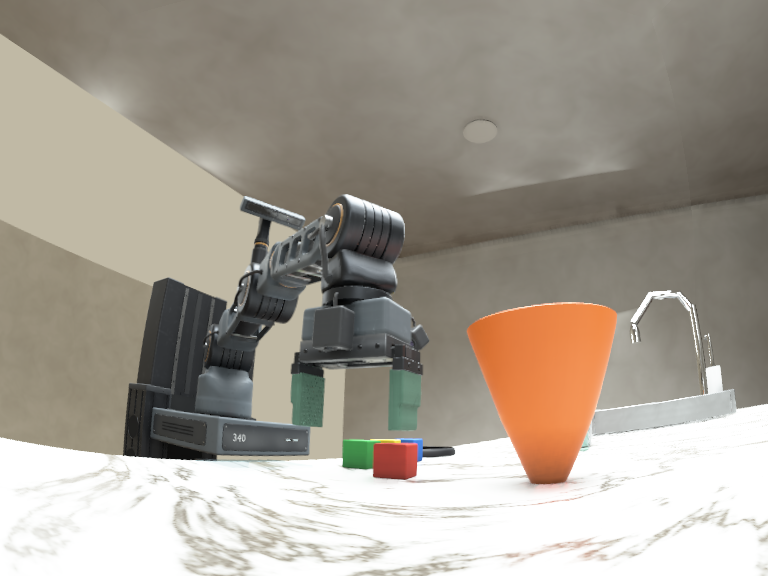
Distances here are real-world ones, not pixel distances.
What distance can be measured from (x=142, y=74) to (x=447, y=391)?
400.0 cm

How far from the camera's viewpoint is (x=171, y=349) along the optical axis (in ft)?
3.087

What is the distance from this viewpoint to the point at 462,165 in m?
3.153

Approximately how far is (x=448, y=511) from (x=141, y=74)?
3.014 m

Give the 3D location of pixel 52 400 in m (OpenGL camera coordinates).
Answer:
(-4.795, -1.627, -4.153)

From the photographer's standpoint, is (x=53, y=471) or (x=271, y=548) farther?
(x=53, y=471)

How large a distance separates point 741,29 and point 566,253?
285.7 cm

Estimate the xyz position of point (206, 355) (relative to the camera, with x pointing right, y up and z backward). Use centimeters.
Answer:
(-41.9, -15.9, -86.2)

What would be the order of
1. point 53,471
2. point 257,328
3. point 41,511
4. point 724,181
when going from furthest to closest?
point 724,181
point 257,328
point 53,471
point 41,511

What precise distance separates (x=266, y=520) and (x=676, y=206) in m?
4.643

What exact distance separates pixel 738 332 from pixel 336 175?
415.3 centimetres

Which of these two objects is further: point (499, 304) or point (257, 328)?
point (499, 304)

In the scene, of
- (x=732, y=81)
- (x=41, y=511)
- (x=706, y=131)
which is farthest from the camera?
(x=706, y=131)

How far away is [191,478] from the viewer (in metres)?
0.239

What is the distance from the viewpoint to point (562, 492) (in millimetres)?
223

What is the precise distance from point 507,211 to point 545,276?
815 millimetres

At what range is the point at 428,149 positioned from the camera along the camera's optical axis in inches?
117.41

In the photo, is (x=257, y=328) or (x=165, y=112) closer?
(x=257, y=328)

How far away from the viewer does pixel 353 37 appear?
6.567 ft

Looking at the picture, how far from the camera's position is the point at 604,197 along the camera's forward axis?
340.9 cm

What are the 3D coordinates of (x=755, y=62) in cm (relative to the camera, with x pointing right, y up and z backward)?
(258.7, 157.0, -155.1)

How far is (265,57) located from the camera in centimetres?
211.4

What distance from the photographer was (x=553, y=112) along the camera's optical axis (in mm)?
2475
